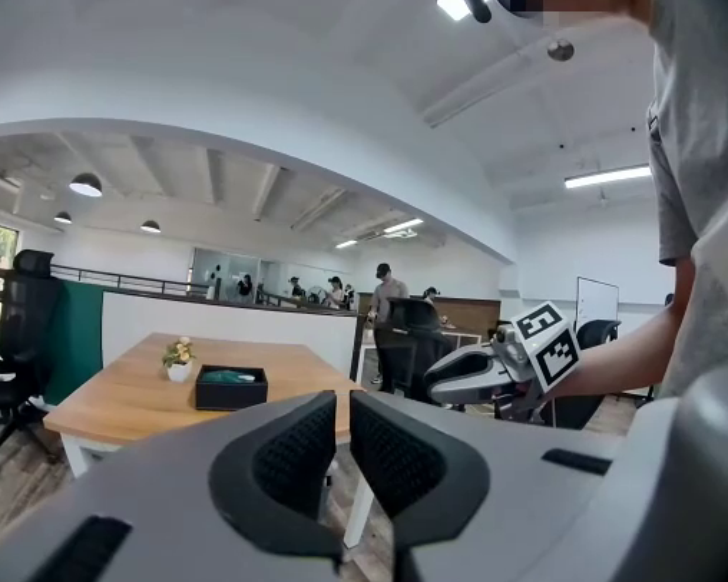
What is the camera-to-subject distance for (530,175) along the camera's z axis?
297.6 centimetres

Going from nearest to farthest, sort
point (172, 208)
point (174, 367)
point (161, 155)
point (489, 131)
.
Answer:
point (174, 367) < point (489, 131) < point (161, 155) < point (172, 208)

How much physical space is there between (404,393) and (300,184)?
4842mm

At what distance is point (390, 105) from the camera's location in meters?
2.049

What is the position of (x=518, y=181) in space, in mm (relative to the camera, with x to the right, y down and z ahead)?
(2776, -1901, 3197)

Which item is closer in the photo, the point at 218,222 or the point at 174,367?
the point at 174,367

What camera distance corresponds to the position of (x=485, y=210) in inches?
123.57

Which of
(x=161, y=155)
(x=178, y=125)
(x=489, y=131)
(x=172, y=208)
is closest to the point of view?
(x=178, y=125)

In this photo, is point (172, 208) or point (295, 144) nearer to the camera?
point (295, 144)

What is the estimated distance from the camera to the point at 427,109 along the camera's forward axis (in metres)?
2.144

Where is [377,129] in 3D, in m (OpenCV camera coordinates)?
(0.176, -1.708, 1.969)

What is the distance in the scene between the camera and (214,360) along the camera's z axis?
0.854 metres

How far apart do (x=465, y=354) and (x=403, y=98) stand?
310.0 centimetres

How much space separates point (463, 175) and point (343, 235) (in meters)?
3.861

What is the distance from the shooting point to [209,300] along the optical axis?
118.0cm

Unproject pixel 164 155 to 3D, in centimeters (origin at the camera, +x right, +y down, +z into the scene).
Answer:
(-420.1, -288.9, 298.9)

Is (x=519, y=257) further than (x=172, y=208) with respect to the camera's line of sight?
No

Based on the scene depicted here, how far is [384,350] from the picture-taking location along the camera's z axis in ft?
4.212

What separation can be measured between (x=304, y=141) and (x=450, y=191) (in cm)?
197.3

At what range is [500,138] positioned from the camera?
8.020ft

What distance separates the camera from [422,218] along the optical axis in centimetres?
248.3

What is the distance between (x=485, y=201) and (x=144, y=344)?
426.6cm

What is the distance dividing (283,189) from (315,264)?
2.239m
